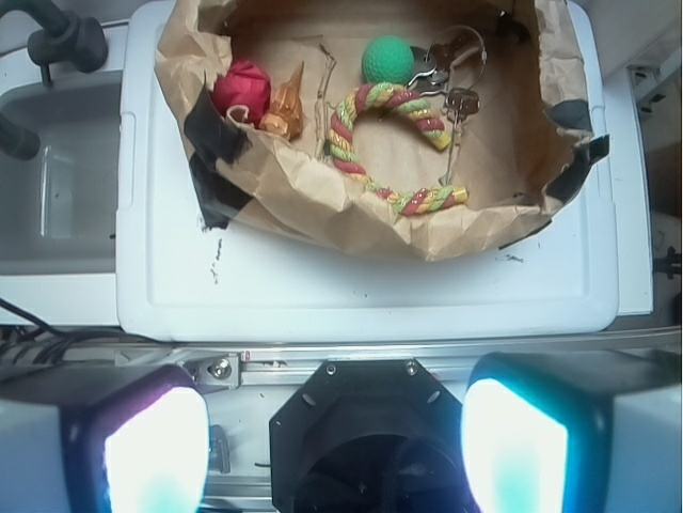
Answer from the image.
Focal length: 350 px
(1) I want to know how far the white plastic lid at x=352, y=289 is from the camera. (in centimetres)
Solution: 27.8 centimeters.
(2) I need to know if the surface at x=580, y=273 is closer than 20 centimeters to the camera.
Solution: No
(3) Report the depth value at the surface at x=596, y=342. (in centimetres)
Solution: Its depth is about 27.4 centimeters.
